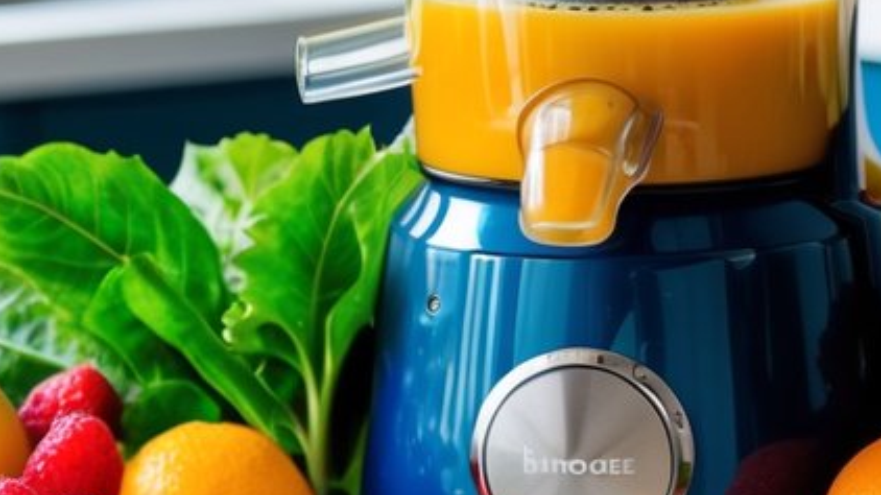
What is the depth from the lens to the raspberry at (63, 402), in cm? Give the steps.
Edges: (18, 410), (122, 410)
Physical size parallel to the image plane ≈ 4.1 cm
Size in the image = 122 − 18 = 104 px
Focal length ≈ 3500 px
Distance = focal length × physical size / size in the image = 3500 × 4.1 / 104 = 138.0 cm
